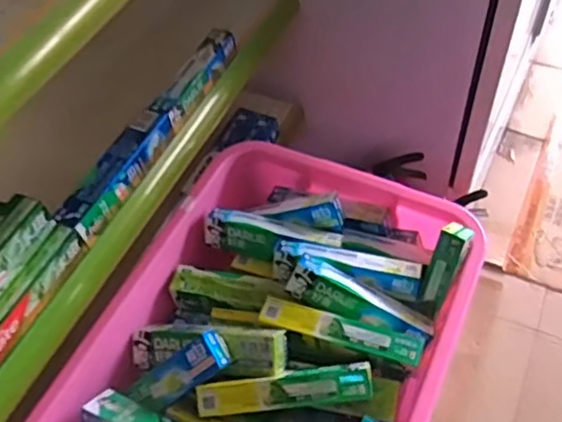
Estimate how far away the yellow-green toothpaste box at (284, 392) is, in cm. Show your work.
Endpoints: (196, 401), (372, 381)
Actual size ≈ 19.9 cm
Size in the image = sqrt((372 - 196)^2 + (401 - 381)^2) = 177 px
Focal length ≈ 610 px
Depth = focal length * actual size / size in the image = 610 * 19.9 / 177 = 68.6 cm
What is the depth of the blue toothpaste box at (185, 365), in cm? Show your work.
Endpoints: (136, 402), (224, 341)
Actual size ≈ 12.6 cm
Size in the image = sqrt((224 - 136)^2 + (402 - 341)^2) = 107 px
Depth = focal length * actual size / size in the image = 610 * 12.6 / 107 = 71.8 cm
